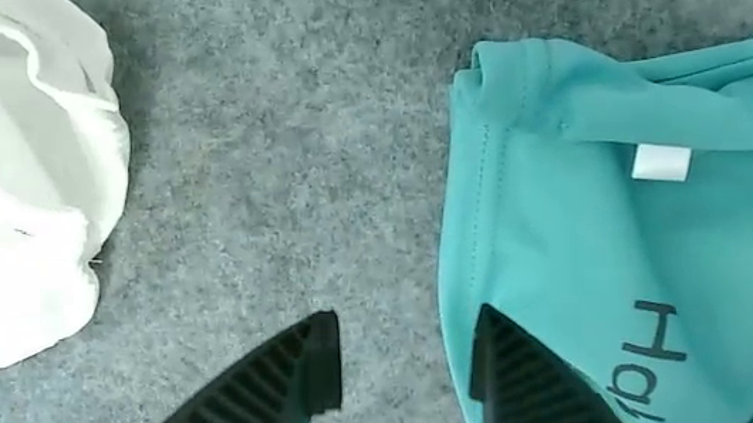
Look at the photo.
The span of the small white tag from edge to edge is 11 mm.
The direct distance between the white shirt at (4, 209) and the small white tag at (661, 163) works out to 191 mm.
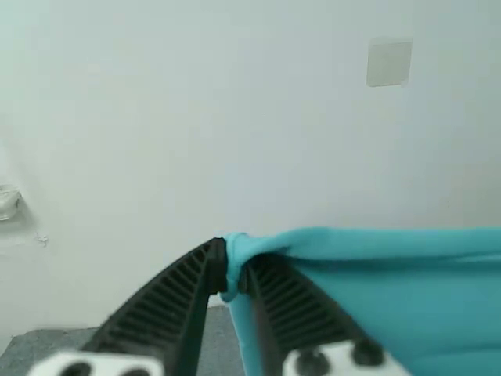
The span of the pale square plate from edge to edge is 59 mm.
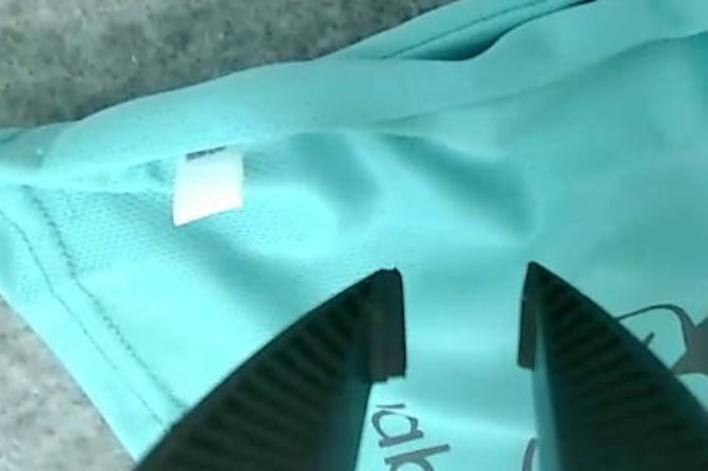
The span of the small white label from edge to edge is 12 mm.
